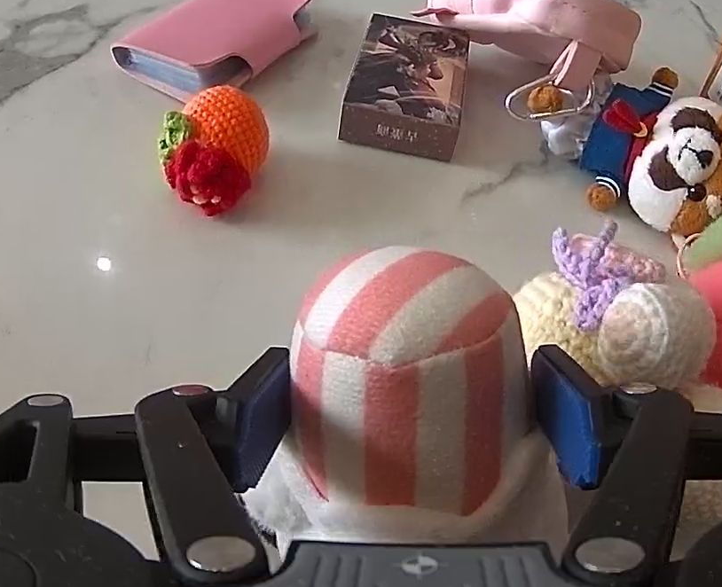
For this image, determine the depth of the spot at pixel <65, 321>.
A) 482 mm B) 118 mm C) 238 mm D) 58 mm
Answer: C
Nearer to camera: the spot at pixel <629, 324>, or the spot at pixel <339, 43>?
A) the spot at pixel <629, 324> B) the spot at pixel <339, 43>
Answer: A
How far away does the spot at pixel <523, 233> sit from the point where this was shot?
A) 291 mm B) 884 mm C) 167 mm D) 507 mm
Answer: A
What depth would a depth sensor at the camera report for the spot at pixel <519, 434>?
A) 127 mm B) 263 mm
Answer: A
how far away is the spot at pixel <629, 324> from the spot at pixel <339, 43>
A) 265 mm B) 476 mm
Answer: A
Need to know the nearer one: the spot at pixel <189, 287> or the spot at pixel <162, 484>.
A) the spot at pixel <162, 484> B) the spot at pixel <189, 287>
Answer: A
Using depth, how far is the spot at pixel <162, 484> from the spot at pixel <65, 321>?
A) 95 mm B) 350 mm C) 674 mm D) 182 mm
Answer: D
